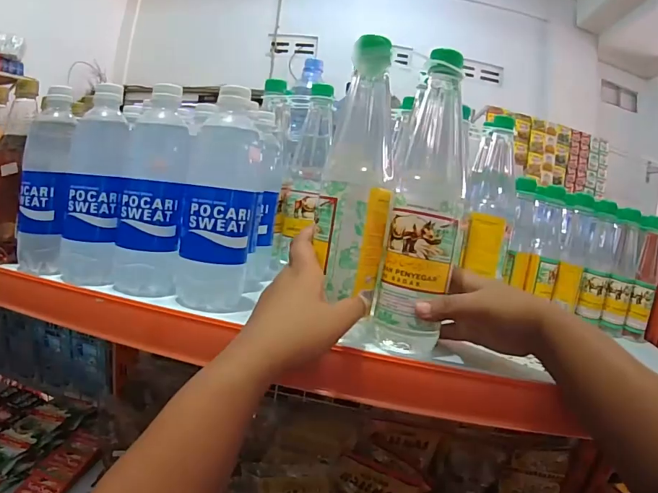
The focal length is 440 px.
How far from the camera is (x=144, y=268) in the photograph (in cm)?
39.8

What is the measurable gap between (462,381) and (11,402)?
785 mm

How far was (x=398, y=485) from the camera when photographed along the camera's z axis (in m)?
0.599

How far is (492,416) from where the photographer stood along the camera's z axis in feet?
1.120

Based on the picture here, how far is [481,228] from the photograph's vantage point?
549mm

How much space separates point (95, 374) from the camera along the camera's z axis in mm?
807

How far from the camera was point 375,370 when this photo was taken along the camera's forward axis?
346 mm

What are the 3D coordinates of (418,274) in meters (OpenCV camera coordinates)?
(0.072, 0.021, 0.349)

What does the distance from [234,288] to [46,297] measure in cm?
19.5

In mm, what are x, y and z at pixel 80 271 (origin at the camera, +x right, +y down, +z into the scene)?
(-247, 21, 393)

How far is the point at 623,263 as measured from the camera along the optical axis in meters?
0.548

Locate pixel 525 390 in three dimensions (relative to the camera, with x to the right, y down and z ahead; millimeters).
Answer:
(170, 116, 335)

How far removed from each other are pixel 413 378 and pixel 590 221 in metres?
0.402

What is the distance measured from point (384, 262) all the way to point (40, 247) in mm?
342

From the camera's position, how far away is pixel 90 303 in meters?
0.367

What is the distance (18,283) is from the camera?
1.259ft
